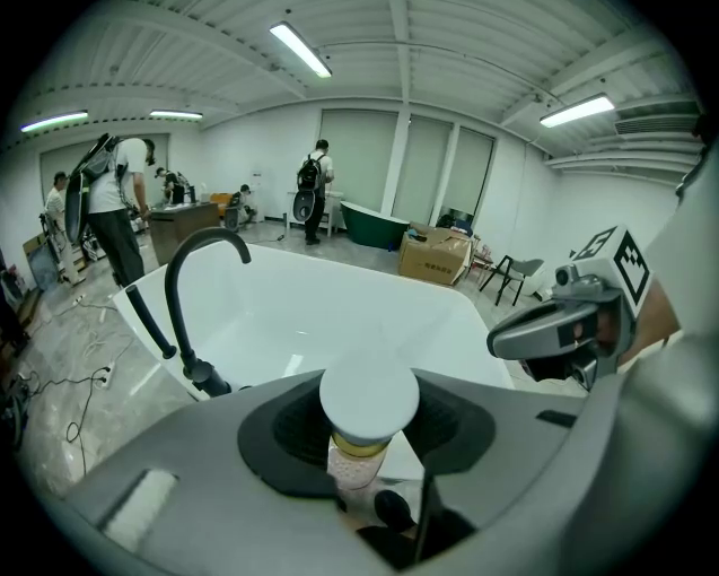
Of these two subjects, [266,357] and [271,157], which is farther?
[271,157]

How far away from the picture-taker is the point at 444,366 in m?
0.660

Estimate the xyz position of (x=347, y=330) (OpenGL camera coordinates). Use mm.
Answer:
(-69, -236, -932)

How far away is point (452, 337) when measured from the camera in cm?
69.4

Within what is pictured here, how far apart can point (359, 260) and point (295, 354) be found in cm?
173.6

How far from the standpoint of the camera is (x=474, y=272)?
2.778 m

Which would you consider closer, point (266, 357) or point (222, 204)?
point (266, 357)

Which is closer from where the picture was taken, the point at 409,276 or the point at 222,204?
the point at 409,276

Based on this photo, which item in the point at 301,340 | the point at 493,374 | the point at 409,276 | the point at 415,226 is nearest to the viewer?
the point at 493,374

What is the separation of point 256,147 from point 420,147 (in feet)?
11.523

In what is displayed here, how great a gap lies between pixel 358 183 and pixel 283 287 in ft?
10.094

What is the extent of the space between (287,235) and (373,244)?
1.546 meters

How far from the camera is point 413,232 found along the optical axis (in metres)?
2.263

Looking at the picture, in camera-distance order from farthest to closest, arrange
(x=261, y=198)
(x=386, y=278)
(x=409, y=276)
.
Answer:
(x=261, y=198) → (x=409, y=276) → (x=386, y=278)

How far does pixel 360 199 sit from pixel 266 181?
217.0 cm

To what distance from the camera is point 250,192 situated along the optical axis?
9.970ft

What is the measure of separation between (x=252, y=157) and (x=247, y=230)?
1.927 m

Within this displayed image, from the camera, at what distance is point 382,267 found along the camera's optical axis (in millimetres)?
2323

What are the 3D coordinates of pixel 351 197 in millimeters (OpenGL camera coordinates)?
(-166, 1881, -3276)

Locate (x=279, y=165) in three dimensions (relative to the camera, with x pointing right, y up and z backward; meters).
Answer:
(-1.722, 2.626, -2.998)

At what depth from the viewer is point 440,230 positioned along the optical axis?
6.849 feet

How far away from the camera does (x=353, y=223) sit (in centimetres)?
279.5

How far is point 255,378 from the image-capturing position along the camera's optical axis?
695mm
